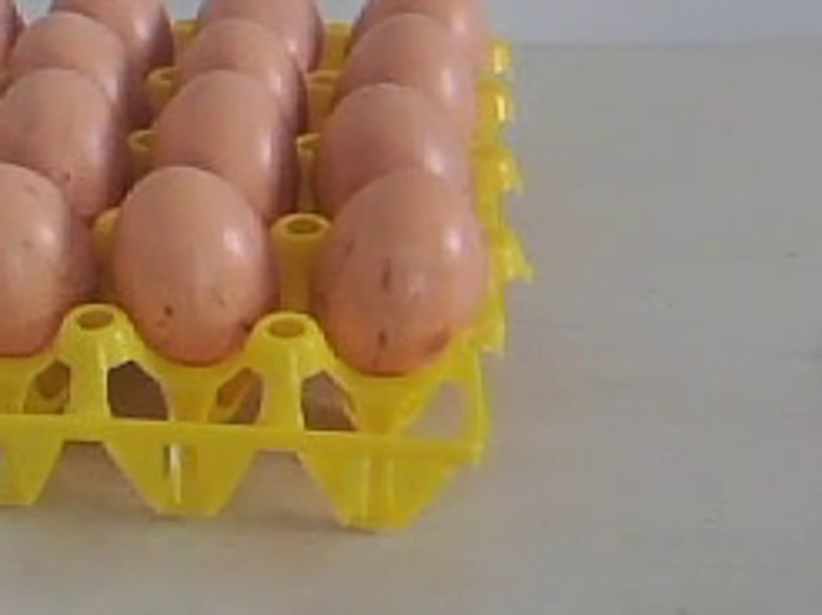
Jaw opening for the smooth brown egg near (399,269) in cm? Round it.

Roughly 5 centimeters.

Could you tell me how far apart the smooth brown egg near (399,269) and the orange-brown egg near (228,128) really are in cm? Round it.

Roughly 7 centimeters.

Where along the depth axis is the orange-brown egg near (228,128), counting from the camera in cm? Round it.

Roughly 44 centimeters.

